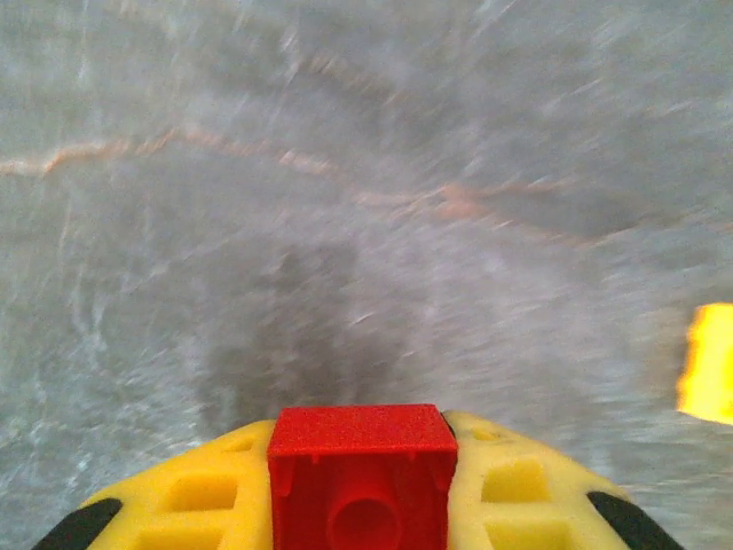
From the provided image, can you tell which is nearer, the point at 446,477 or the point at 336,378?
the point at 446,477

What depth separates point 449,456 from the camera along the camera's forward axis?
0.072 metres

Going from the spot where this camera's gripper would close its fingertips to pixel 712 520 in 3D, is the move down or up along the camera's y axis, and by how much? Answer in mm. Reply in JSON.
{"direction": "down", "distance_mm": 40}

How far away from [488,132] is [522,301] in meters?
0.049

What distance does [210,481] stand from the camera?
0.069 m

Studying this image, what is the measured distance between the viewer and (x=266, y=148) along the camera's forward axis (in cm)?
12.0

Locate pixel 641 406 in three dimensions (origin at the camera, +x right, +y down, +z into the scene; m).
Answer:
(0.084, 0.039, 0.134)

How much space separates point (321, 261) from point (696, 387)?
0.114 metres

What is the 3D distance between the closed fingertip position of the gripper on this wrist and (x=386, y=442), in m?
0.028

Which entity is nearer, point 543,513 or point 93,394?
point 543,513

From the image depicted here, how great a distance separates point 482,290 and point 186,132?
0.091 meters

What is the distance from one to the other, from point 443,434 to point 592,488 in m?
0.022

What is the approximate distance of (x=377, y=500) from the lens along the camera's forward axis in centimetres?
6.3

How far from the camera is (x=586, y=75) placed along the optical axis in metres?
0.132

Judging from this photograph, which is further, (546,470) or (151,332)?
(151,332)

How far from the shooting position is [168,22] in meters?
0.117

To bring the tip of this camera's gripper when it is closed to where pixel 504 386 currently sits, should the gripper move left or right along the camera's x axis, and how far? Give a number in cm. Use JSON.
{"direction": "right", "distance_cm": 4.0}

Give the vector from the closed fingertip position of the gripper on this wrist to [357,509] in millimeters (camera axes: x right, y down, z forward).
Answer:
(-2, 0, -28)

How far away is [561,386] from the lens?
5.13 inches

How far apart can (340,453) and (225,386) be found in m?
0.062

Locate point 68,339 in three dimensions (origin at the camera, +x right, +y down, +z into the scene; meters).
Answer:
(-0.074, 0.016, 0.113)

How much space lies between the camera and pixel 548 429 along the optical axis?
0.130 metres

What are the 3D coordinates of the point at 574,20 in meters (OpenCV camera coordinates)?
(0.063, -0.075, 0.131)

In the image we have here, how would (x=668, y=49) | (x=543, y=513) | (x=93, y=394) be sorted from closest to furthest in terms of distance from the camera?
1. (x=543, y=513)
2. (x=93, y=394)
3. (x=668, y=49)

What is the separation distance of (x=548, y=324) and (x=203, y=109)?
11.2cm

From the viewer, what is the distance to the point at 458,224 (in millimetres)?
126

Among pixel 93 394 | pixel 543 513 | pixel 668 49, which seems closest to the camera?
pixel 543 513
